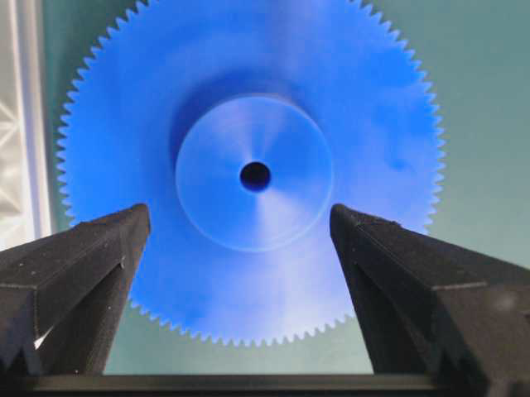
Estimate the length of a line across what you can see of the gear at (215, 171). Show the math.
Physical size: about 14.9 cm
Edge pixels: (65, 171), (437, 171)
Apparent size = 437 - 65 = 372 px
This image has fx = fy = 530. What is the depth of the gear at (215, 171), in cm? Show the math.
Distance from the camera = focal length * physical size / apparent size = 530 * 14.9 / 372 = 21.2 cm
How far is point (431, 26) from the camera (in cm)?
20.9
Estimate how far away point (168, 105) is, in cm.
20.2
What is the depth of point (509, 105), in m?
0.218
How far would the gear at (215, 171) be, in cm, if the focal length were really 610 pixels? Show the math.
Distance from the camera = focal length * physical size / apparent size = 610 * 14.9 / 372 = 24.4 cm
